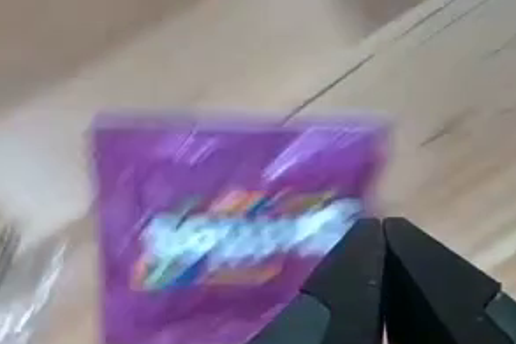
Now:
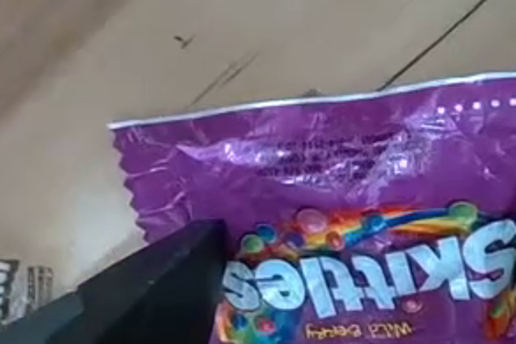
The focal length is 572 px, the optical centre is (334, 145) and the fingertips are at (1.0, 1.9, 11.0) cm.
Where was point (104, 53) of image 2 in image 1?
[90, 85]
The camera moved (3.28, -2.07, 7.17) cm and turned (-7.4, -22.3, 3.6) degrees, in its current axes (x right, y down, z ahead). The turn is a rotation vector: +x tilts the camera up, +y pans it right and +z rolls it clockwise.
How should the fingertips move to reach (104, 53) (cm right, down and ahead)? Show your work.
Same point in image 1: (90, 85)
Lens distortion: small
With the camera's turn undone = (90, 85) rotated by (7.4, 22.3, -3.6) degrees = (319, 24)
Parallax in x = 319 − 104 = 215 px
Pixels from centre = 319 − 334 = -15 px
Depth = (focal length × move right − pixels from centre × move ahead) ÷ parallax = (572 × 3.28 − (-15) × 7.17) ÷ 215 = (1876.16 − (-107.55)) ÷ 215 = 1983.71 ÷ 215 = 9.2 cm
Right of the camera = (x − centre x) × depth ÷ focal length = (104 − 334) × 9.2 ÷ 572 = -3.7 cm
Down from the camera = (y − centre y) × depth ÷ focal length = (53 − 145) × 9.2 ÷ 572 = -1.5 cm
Offset = (right, down, depth) − fingertips = (-3.7, -1.5, 9.2) − (1.0, 1.9, 11.0) = (-4.7, -3.4, -1.8) cm
Between the fingers? no
